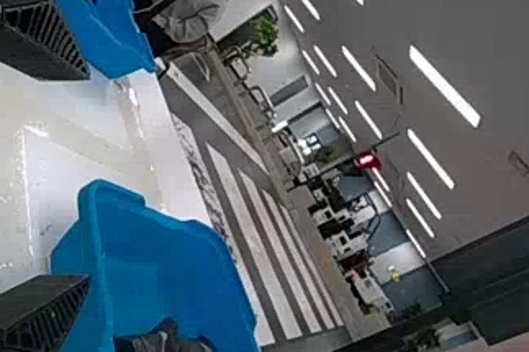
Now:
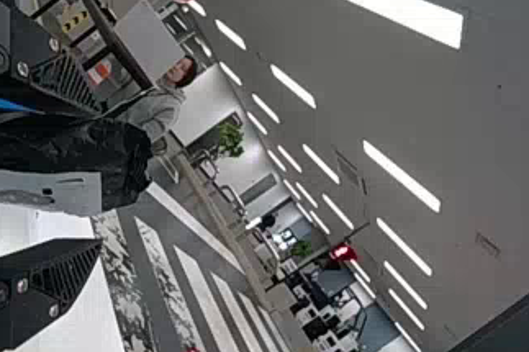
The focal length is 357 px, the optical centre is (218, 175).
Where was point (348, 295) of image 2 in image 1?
[365, 201]
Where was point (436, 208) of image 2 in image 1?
[475, 123]
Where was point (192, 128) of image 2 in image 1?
[226, 23]
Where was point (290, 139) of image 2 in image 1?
[329, 40]
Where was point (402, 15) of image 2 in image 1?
out of view
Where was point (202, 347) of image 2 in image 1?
[230, 233]
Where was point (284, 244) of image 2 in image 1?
[308, 149]
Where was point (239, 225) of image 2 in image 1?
[267, 127]
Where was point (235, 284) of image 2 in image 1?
[259, 182]
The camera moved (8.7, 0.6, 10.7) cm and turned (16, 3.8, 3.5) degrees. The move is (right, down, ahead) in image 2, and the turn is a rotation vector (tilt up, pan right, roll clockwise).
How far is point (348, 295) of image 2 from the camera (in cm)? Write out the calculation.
Match in image 1: (365, 201)
Lens distortion: small
With the camera's turn undone = (365, 201) rotated by (-16, -3.8, -3.5) degrees = (350, 295)
Shift in x = 350 - 348 = 2 px, too small to triangulate
Depth ≈ 820.3 cm
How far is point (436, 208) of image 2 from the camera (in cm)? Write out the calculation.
Match in image 1: (475, 123)
Lens distortion: small
With the camera's turn undone = (475, 123) rotated by (-16, -3.8, -3.5) degrees = (439, 209)
Shift in x = 439 - 436 = 3 px, too small to triangulate
Depth ≈ 408.6 cm
